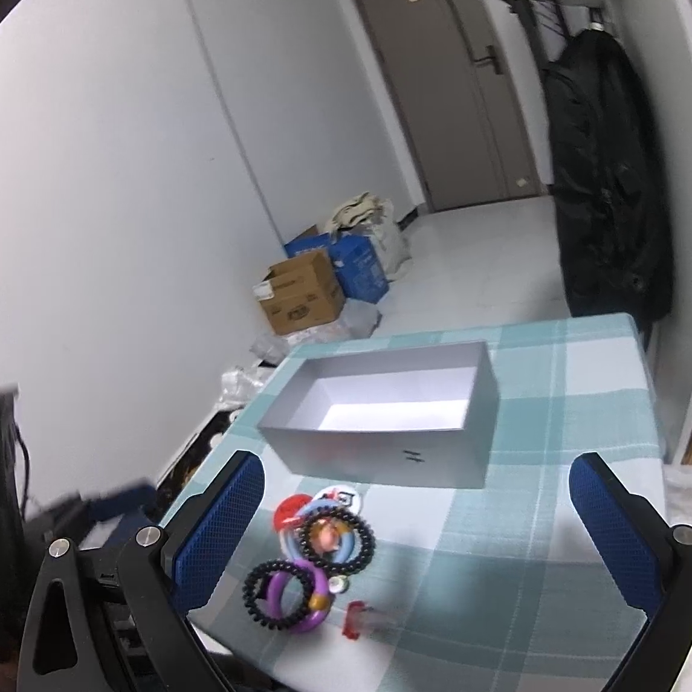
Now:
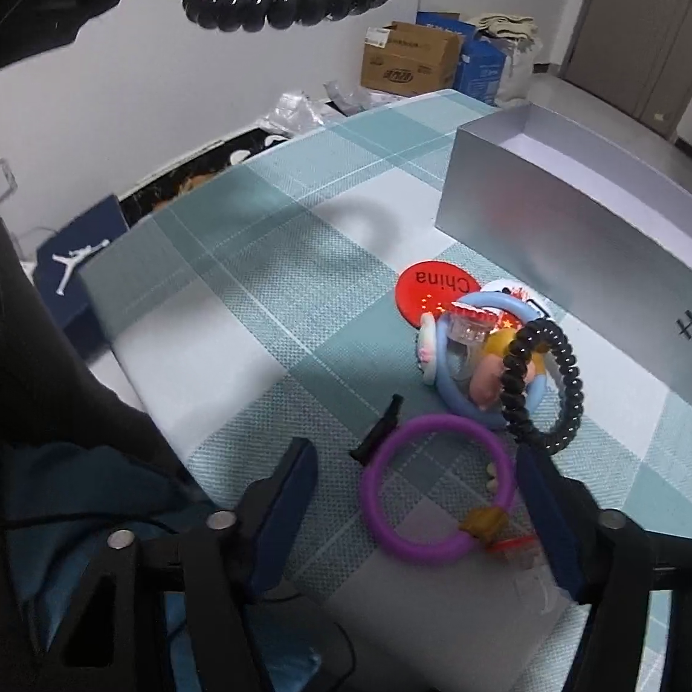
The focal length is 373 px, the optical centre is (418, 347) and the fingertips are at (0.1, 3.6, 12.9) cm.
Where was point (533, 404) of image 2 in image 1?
[344, 550]
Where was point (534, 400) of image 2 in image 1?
[343, 549]
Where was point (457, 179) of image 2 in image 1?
[281, 449]
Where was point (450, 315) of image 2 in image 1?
[287, 527]
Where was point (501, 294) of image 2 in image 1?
[319, 500]
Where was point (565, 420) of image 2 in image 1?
[361, 553]
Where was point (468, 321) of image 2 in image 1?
[291, 527]
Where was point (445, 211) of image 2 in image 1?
[290, 464]
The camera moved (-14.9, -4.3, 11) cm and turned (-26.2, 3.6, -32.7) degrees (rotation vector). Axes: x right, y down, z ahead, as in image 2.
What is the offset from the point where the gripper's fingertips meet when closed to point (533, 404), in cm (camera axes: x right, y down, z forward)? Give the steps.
In image 1: (344, 550)
Lens distortion: too large to triangulate
Depth by eye ≈ 14.1 cm
Right of the camera ≈ 4.5 cm
Down from the camera ≈ 2.2 cm
From the fingertips = (right, down, depth) - fingertips = (4.5, 2.2, 14.1) - (0.1, 3.6, 12.9) = (4.4, -1.4, 1.2) cm
Would the fingertips close on that exact spot? maybe
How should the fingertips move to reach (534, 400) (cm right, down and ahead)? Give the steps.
In image 1: (343, 549)
Lens distortion: too large to triangulate
Depth by eye ≈ 14.1 cm
Right of the camera ≈ 4.6 cm
Down from the camera ≈ 2.1 cm
From the fingertips = (right, down, depth) - fingertips = (4.6, 2.1, 14.1) - (0.1, 3.6, 12.9) = (4.5, -1.5, 1.2) cm
Would the fingertips close on that exact spot? no
